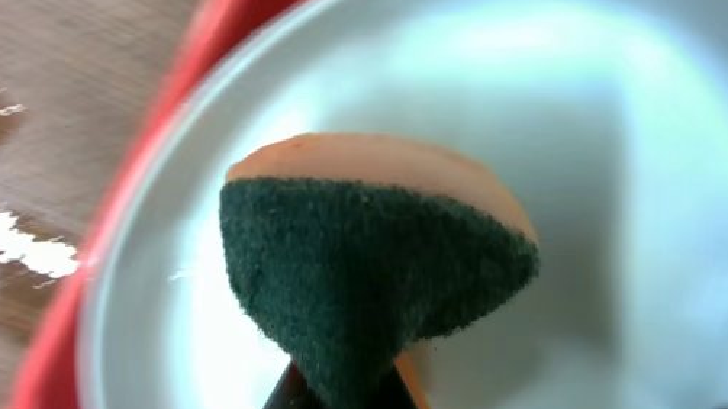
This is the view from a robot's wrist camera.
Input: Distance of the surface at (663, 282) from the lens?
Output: around 0.130 m
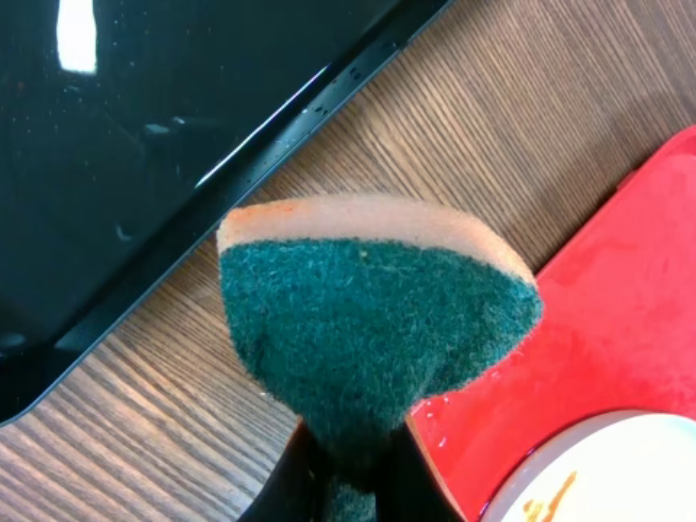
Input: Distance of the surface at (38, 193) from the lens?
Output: around 0.157 m
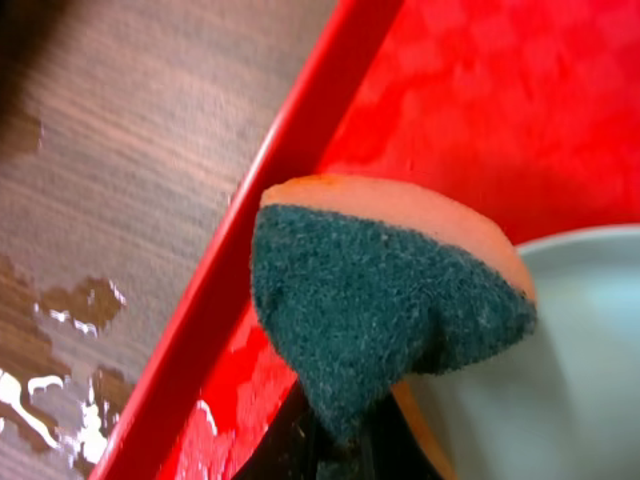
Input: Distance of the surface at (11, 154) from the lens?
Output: around 0.164 m
